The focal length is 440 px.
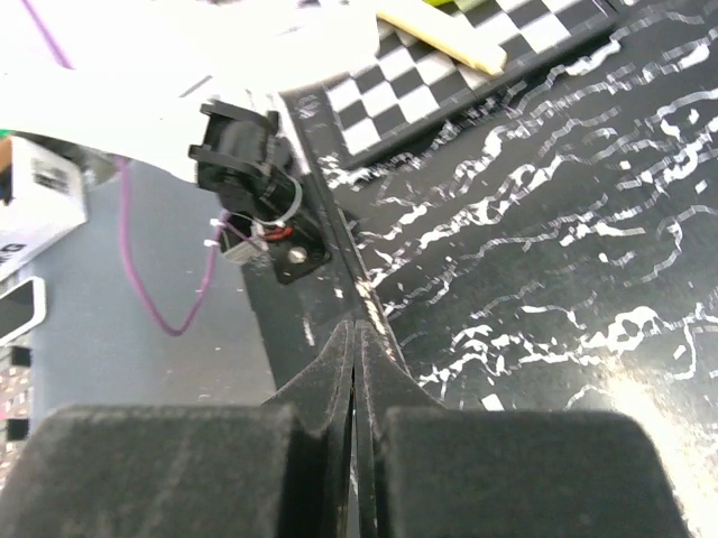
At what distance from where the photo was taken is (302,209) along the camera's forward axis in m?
0.509

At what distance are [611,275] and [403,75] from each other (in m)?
0.310

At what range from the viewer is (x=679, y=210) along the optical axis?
360 mm

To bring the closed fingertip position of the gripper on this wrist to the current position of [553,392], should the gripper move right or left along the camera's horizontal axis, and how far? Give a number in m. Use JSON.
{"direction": "right", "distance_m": 0.158}

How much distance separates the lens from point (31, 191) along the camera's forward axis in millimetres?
630

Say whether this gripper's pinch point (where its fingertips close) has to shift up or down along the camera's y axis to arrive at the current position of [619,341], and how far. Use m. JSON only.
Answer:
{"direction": "down", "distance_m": 0.034}

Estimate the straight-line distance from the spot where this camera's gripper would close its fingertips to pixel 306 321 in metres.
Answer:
0.327

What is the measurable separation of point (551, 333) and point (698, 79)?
0.874 ft

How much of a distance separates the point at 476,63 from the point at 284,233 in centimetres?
27.4

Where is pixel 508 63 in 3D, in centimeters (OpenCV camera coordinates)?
(15.4, -21.7, 45.0)

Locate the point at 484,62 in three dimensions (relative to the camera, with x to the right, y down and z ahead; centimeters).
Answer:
(12.6, -21.4, 44.3)

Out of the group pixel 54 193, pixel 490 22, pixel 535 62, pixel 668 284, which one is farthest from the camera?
pixel 54 193

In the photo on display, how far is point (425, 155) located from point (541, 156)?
0.119 meters

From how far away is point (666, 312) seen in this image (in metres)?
0.340

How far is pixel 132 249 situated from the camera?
0.627 m

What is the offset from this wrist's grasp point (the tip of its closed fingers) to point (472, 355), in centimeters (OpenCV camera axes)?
(10.2, 5.3, 24.0)

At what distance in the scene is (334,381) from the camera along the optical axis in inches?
3.63

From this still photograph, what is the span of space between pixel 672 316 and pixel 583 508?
38.4 cm

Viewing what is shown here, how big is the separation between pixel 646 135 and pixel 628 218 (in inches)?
3.28

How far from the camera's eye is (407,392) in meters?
0.087

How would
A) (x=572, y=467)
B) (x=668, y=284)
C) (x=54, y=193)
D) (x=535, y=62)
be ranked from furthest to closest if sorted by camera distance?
1. (x=54, y=193)
2. (x=535, y=62)
3. (x=668, y=284)
4. (x=572, y=467)

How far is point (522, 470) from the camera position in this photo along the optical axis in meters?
0.031

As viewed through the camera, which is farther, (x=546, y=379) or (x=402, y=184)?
(x=402, y=184)

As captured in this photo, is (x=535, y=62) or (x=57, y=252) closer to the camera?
(x=535, y=62)

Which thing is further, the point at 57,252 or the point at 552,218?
the point at 57,252

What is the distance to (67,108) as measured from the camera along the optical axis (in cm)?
36.9

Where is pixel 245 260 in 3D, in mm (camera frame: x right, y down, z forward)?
(-139, -16, 533)
